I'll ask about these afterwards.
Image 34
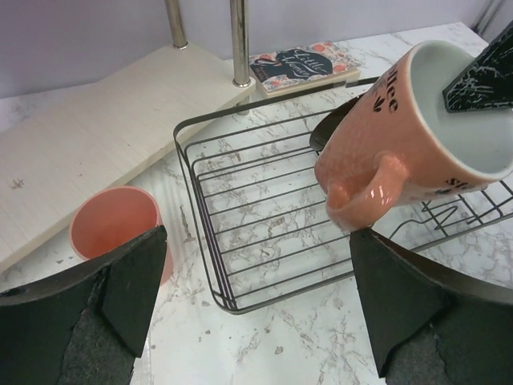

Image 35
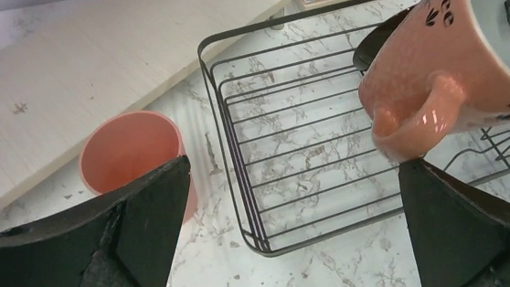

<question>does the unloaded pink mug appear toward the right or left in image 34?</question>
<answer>right</answer>
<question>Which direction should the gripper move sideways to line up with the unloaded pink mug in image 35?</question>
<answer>right</answer>
